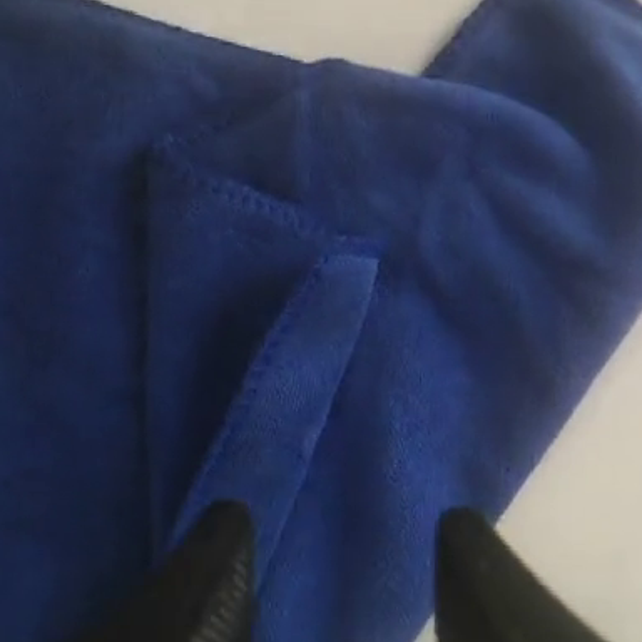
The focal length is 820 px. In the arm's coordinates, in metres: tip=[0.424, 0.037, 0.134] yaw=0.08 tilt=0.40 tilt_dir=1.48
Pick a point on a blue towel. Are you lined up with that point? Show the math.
Blue towel: pixel (146, 271)
Spot straight below the gripper: (304, 473)
Gap right in the picture ≈ -0.046 m
Gap up in the picture ≈ 0.058 m
Picture right, in the arm's axes = (cos(yaw), sin(yaw)) = (cos(0.08), sin(0.08)) = (0.997, 0.080)
Picture up, in the arm's axes = (-sin(yaw), cos(yaw)) = (-0.080, 0.997)
Move = gap right × picture right + gap up × picture up = -0.046 × (0.997, 0.080) + 0.058 × (-0.080, 0.997) = (-0.051, 0.054) m
Target = tip + move = (0.424, 0.037) + (-0.051, 0.054) = (0.373, 0.091) m
Length of the move = √((-0.051)² + 0.054²) = 0.074 m
Lined up (within 0.02 m)? 0.074 ≥ 0.02, so no
